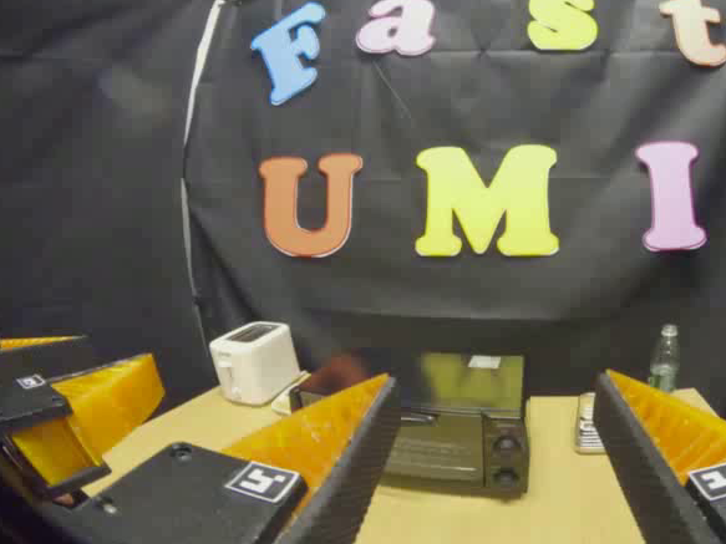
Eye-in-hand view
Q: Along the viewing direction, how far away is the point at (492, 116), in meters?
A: about 0.884 m
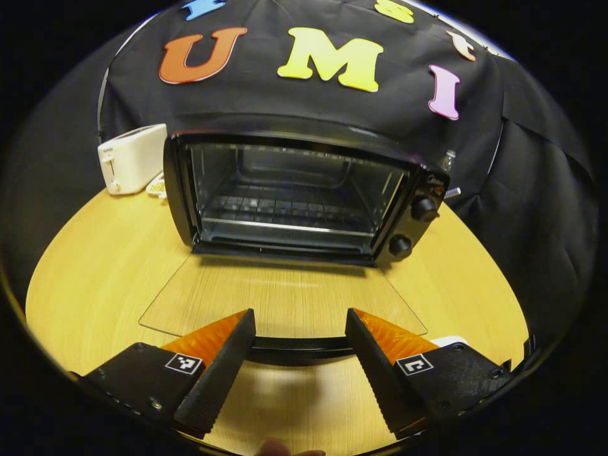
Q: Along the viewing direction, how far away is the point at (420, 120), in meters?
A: about 0.565 m
